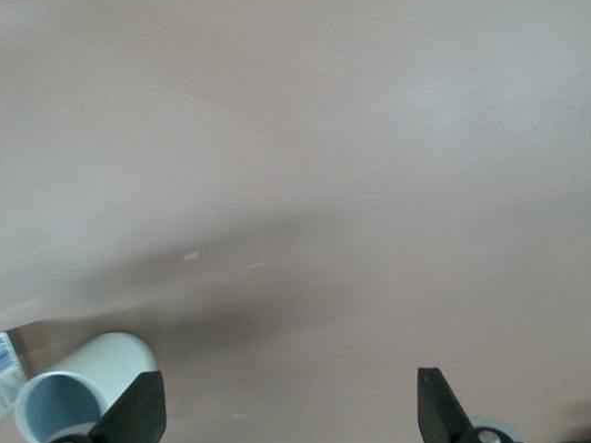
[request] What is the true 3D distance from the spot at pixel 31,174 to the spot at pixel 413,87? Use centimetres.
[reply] 39.6 centimetres
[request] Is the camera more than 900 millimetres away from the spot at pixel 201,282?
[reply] Nope
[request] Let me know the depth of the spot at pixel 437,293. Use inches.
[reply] 16.9 inches
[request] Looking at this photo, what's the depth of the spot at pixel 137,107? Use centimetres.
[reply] 43.5 centimetres
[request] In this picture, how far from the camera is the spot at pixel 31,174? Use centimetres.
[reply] 45.6 centimetres
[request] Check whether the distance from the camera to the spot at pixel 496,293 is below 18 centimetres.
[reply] Nope
